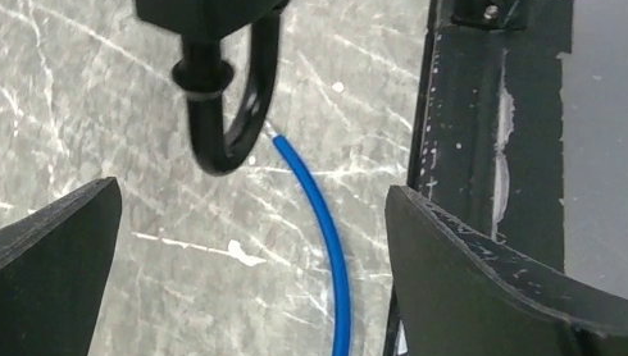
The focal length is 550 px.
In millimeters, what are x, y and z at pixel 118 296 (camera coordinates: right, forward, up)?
(-157, 442, -95)

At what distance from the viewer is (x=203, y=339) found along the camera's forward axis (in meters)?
0.430

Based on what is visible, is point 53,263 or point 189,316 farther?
point 189,316

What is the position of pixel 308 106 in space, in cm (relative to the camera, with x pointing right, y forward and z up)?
(-0.6, 50.5, 6.6)

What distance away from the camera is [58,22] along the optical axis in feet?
1.795

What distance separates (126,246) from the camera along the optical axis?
45.7 centimetres

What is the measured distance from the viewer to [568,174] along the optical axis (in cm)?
47.4

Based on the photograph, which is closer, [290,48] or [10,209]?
[10,209]

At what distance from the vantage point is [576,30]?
52.9 centimetres

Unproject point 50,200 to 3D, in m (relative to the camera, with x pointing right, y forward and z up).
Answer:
(-0.232, 0.473, -0.020)

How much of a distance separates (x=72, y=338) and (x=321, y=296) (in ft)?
1.105

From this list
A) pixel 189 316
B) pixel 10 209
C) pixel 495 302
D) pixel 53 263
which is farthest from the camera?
pixel 10 209

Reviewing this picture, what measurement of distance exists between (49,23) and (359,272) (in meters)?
0.401

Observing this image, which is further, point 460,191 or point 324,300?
point 460,191

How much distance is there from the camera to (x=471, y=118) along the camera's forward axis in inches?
19.61

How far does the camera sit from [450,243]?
10.2 cm

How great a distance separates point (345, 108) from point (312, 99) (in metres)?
0.032

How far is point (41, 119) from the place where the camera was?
0.504 metres

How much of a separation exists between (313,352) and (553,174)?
244mm

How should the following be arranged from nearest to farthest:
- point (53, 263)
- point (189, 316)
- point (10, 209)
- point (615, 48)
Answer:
point (53, 263)
point (189, 316)
point (10, 209)
point (615, 48)

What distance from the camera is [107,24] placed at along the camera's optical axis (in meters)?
0.544

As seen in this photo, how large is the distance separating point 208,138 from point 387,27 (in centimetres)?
45.2

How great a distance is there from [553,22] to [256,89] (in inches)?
18.99
